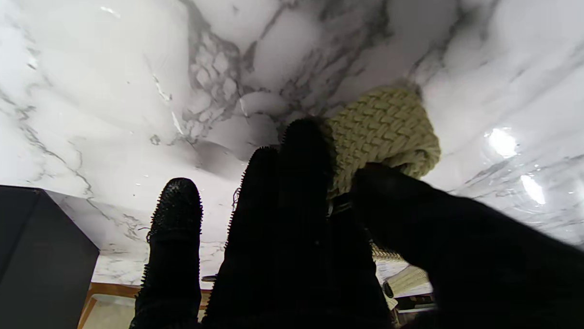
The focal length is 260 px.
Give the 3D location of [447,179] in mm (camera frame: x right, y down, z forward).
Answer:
(110, 11, 187)

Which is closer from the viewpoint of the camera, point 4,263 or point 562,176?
point 4,263

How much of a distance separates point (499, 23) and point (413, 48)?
2.8 centimetres

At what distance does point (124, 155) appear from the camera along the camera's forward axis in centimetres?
13.8

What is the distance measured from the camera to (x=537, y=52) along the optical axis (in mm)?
102

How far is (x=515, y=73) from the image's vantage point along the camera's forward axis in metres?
0.110

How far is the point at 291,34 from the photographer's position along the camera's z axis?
0.089 metres

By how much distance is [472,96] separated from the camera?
0.120 meters

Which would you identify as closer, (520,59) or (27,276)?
(520,59)

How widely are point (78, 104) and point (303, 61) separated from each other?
0.308 feet

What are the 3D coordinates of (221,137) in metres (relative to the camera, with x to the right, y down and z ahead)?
(-0.035, -0.014, 0.131)

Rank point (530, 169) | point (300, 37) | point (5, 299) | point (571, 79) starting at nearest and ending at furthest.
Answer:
point (300, 37)
point (571, 79)
point (5, 299)
point (530, 169)

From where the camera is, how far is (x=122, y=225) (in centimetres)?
21.7

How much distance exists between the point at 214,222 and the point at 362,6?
0.195 metres

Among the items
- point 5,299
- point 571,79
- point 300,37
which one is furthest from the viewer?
point 5,299

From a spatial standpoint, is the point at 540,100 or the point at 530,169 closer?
the point at 540,100

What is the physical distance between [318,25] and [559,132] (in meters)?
0.157

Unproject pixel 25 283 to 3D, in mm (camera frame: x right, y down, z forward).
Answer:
(-161, 72, 152)

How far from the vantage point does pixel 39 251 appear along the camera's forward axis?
0.163 metres

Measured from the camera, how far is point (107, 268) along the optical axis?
1.090 feet

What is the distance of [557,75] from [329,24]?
0.105m

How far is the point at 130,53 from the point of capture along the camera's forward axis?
90mm
